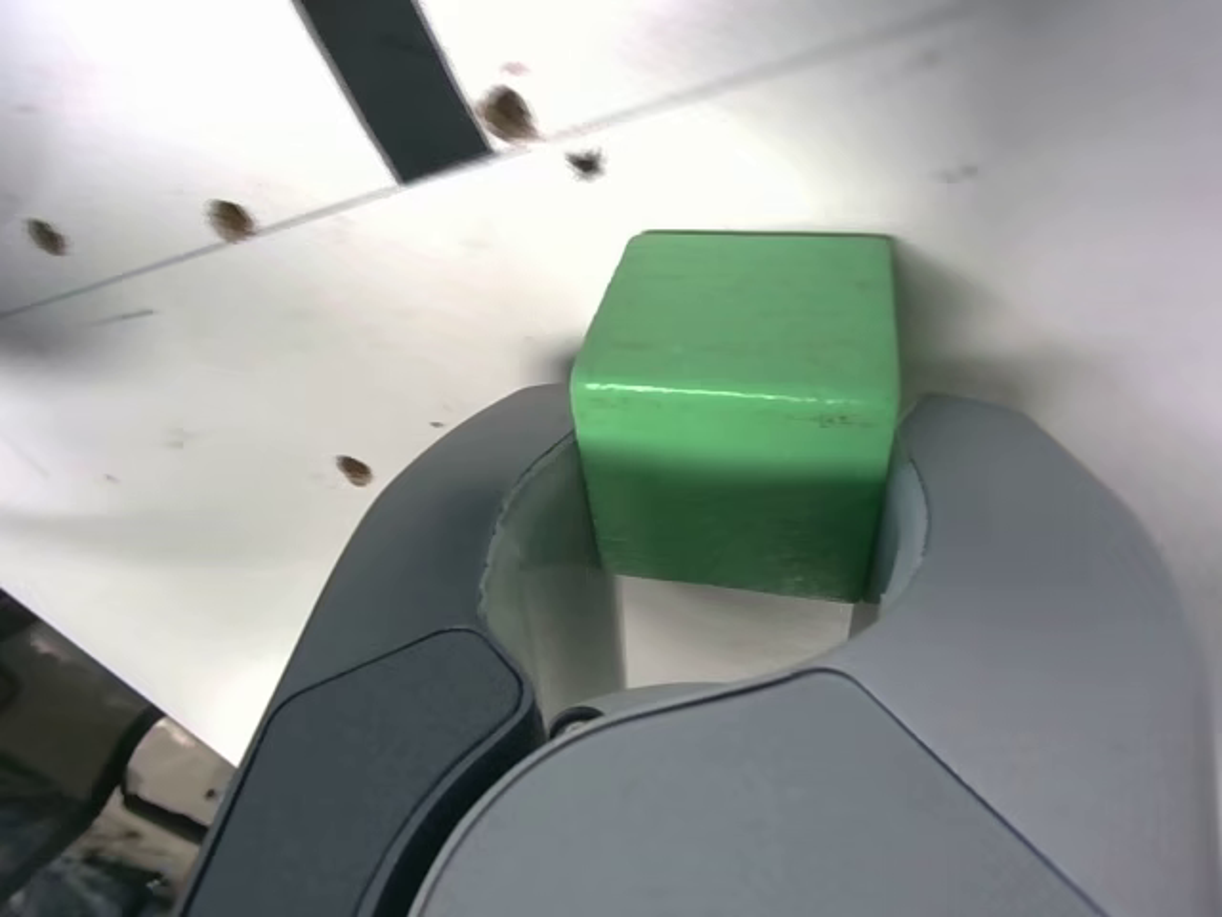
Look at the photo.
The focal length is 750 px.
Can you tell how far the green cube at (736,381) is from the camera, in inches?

3.6 in or so.

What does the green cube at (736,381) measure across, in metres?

About 0.040 m, judging by the image.

